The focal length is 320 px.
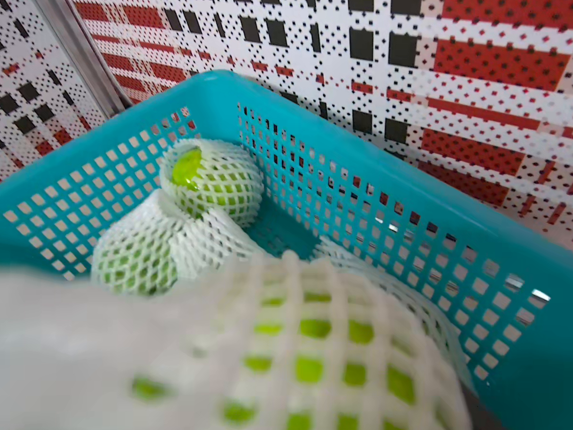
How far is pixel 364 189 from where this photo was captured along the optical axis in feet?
0.706

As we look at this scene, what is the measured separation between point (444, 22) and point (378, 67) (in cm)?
5.6

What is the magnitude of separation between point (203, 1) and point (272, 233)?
8.52 inches

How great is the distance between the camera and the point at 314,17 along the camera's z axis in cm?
24.0

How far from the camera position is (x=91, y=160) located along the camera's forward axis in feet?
0.881

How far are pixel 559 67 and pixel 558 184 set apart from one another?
82mm

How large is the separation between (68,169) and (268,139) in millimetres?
169

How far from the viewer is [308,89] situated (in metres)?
0.298

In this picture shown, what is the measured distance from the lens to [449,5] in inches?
7.31

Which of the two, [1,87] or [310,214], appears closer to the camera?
[310,214]

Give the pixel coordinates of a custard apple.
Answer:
(310, 367)

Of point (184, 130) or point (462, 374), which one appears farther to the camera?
point (184, 130)

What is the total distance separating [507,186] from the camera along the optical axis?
25.2 cm

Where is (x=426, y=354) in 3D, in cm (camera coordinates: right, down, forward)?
(2.9, 2.6, 7.0)

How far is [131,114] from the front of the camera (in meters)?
0.276

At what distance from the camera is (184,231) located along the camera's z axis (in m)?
0.227

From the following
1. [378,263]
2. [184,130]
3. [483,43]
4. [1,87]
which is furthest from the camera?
[1,87]

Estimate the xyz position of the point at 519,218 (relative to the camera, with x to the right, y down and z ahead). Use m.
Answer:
(0.186, 0.001, 0.266)
